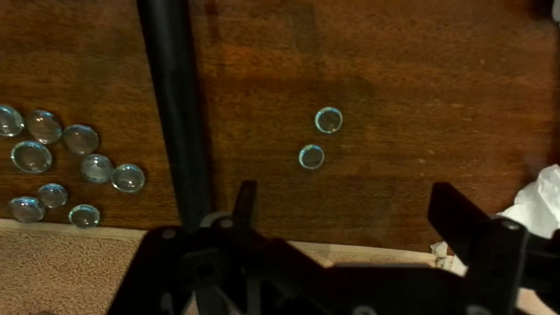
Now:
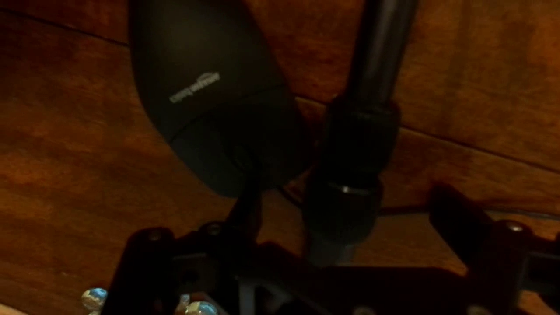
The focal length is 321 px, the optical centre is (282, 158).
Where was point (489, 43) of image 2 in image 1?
out of view
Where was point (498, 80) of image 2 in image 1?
out of view
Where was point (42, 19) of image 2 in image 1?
out of view
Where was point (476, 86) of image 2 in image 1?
out of view
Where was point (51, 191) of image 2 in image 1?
out of view
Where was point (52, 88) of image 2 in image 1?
out of view
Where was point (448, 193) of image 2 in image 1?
on the gripper
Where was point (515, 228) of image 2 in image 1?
on the gripper
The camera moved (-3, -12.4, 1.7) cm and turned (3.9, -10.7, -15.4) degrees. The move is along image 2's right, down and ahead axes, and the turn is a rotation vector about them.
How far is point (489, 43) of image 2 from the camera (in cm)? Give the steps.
Match in image 1: out of view, so can't triangulate
Estimated depth ~ 13.1 cm
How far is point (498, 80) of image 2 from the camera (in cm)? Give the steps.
Match in image 1: out of view, so can't triangulate
Estimated depth ~ 13.6 cm
